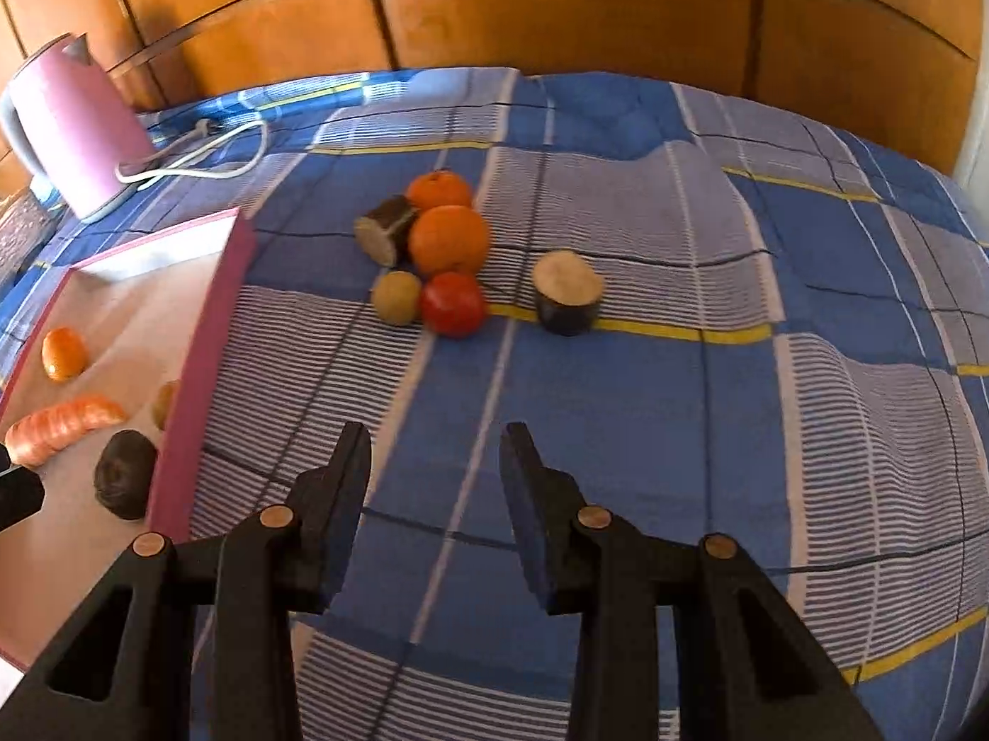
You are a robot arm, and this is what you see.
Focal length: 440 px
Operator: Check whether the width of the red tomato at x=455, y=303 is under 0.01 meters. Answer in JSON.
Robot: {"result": false}
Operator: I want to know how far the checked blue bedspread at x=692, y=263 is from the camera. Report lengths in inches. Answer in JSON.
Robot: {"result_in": 8.2}
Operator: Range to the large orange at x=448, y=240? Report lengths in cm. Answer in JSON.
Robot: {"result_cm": 21.1}
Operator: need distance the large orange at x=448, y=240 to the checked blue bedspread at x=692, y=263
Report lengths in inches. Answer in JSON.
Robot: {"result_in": 5.3}
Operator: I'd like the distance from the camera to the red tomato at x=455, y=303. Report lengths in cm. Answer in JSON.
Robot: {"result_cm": 19.4}
